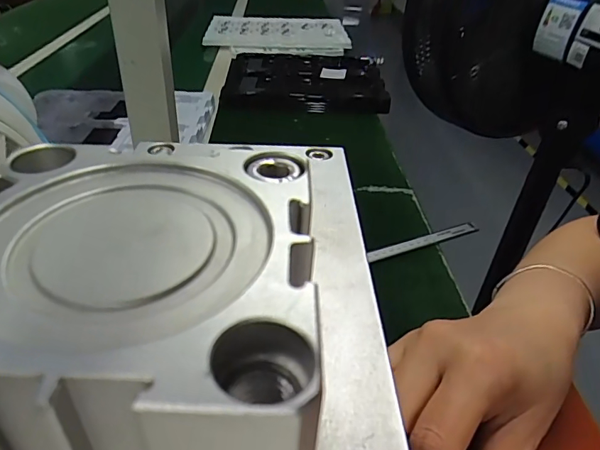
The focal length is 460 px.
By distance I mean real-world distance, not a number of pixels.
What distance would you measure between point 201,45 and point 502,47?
0.782 metres

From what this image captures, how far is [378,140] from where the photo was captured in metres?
0.795

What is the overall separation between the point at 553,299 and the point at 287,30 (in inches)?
45.75

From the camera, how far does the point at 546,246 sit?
1.235ft

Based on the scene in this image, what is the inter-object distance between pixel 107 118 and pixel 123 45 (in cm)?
34.0

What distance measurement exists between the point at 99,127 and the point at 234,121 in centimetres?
22.7

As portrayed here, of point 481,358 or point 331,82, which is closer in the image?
point 481,358

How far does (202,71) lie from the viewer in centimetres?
118.4

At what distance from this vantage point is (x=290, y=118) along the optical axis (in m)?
0.818

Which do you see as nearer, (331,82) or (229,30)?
(331,82)

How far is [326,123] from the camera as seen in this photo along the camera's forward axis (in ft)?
2.656

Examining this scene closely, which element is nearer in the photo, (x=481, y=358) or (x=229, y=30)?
(x=481, y=358)

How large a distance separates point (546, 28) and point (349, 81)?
42.0 cm

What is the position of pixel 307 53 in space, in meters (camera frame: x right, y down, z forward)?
(0.018, -0.414, 1.105)

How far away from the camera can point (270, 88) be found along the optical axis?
0.876m

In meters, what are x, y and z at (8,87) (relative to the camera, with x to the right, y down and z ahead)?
(-0.205, -0.096, 0.311)

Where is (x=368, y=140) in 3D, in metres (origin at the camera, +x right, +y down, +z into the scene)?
(0.116, -0.146, 0.793)

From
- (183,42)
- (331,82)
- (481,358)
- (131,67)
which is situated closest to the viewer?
(481,358)

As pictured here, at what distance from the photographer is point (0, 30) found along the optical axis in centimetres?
125.9

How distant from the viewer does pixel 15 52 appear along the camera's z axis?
119.5cm

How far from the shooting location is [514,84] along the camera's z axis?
0.579m

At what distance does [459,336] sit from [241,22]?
50.71 inches

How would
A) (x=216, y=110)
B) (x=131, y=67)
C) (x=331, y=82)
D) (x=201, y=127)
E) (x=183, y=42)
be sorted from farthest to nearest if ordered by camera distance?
1. (x=183, y=42)
2. (x=331, y=82)
3. (x=216, y=110)
4. (x=201, y=127)
5. (x=131, y=67)
